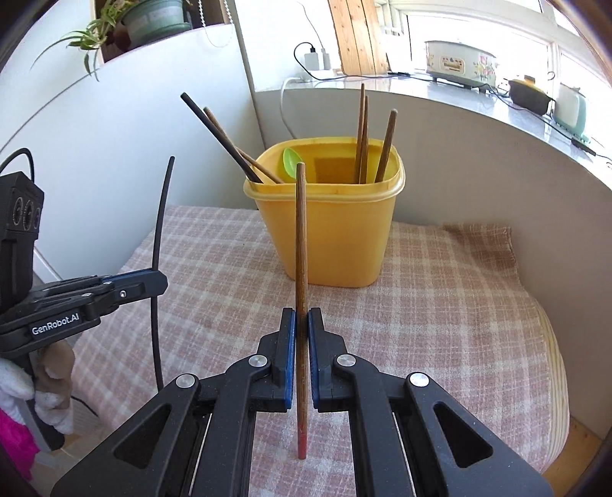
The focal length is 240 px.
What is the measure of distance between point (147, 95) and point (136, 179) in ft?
0.551

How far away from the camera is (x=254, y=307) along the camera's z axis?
0.264 m

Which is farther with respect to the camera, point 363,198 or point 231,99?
point 231,99

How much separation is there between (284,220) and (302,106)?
0.999 ft

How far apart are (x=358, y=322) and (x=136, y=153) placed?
0.466 meters

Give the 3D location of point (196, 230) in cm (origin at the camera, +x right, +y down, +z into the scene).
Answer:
(-18.7, -4.2, 38.4)

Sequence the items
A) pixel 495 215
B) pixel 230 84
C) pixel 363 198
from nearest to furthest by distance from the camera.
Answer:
pixel 363 198
pixel 495 215
pixel 230 84

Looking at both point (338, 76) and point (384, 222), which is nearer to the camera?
point (384, 222)

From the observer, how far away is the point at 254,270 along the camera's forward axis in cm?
30.4

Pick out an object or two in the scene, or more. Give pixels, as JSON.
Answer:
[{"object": "green spoon", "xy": [292, 163]}, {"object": "potted plant", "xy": [152, 19]}]

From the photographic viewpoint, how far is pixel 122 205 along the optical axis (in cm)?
35.3

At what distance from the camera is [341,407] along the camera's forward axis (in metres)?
0.065

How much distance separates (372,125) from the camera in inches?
12.03

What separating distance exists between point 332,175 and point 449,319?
208 millimetres

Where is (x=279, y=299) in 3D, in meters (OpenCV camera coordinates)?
(-0.027, 0.052, 0.267)

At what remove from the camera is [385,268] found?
0.276 m

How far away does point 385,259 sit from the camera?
285 millimetres

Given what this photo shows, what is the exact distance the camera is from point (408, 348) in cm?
20.1
